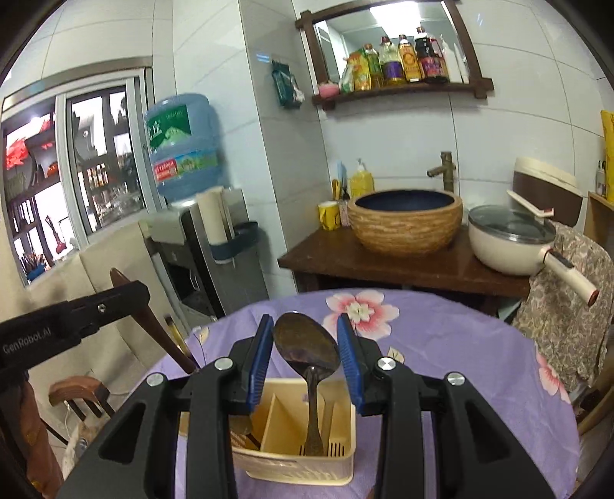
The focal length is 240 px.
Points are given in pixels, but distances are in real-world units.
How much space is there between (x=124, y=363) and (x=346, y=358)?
1108mm

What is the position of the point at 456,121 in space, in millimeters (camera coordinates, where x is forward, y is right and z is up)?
(646, 570, 529)

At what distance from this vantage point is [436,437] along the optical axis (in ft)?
0.17

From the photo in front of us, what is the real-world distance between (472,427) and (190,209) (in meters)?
0.77

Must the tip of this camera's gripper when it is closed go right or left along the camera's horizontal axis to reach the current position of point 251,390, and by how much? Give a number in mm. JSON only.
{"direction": "left", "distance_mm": 19}

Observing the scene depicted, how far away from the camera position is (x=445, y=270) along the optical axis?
533 mm

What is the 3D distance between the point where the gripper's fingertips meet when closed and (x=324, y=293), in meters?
0.42

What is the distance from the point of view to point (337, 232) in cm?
93.8

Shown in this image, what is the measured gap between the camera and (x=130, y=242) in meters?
0.76

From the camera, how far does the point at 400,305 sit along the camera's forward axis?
45.3 centimetres

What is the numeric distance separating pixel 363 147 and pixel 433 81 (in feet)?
1.40

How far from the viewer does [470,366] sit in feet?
0.89

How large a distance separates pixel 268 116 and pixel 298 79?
310mm

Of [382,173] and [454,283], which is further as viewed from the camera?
[382,173]

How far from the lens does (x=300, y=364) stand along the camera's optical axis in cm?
11.8

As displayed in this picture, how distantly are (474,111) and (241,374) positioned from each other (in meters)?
1.03

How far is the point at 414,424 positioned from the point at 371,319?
40.9 cm

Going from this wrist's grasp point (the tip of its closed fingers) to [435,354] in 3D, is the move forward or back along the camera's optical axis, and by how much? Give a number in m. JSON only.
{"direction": "forward", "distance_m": 0.189}

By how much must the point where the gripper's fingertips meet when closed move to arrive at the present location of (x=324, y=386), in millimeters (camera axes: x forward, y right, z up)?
(33, 13, -60)

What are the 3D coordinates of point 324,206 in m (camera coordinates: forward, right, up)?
(0.948, 0.074, 0.220)

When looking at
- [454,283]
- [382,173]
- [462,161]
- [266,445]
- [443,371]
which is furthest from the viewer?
[382,173]

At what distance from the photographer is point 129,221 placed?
0.77 meters

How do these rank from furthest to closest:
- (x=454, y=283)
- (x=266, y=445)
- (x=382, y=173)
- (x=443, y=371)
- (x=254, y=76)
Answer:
(x=382, y=173) > (x=254, y=76) > (x=454, y=283) > (x=443, y=371) > (x=266, y=445)

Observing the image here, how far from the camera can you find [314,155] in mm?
932

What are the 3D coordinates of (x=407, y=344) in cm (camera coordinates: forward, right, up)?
(35.7, 17.1, -14.3)

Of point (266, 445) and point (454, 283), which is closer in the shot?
point (266, 445)

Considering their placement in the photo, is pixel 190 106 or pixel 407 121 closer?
pixel 190 106
